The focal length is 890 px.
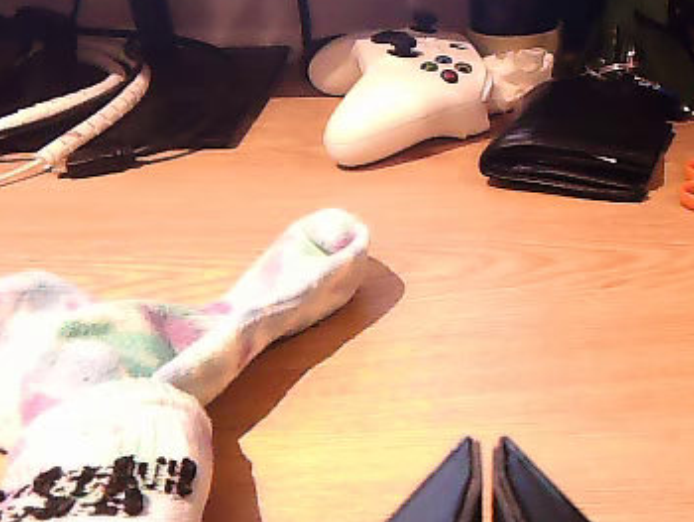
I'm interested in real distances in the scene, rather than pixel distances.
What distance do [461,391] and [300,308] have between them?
0.234 ft

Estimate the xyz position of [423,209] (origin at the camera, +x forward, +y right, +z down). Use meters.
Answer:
(0.481, 0.041, -0.028)

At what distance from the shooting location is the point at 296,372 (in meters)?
0.366

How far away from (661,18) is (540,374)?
0.289 meters

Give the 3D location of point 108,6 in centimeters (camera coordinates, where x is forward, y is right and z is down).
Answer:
(71.2, -17.7, -19.0)

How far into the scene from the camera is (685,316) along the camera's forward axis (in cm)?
36.8

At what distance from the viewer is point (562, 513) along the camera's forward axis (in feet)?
0.332

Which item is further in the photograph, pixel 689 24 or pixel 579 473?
pixel 689 24

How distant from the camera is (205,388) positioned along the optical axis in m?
0.322

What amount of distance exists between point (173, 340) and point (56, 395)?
6.2cm

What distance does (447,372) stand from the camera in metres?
0.354

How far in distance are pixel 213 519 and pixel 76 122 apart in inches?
14.56

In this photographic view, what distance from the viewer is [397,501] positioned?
0.972ft

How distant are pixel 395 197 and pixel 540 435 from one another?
209 millimetres

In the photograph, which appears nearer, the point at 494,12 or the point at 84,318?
the point at 84,318

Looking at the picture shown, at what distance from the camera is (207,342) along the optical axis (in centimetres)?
32.5

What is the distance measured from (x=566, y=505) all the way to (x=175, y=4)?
689 mm

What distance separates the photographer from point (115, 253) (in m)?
0.475

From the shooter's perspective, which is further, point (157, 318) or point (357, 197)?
point (357, 197)

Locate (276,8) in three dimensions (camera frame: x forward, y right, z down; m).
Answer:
(0.724, -0.054, -0.198)

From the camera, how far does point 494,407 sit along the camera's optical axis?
0.332 meters
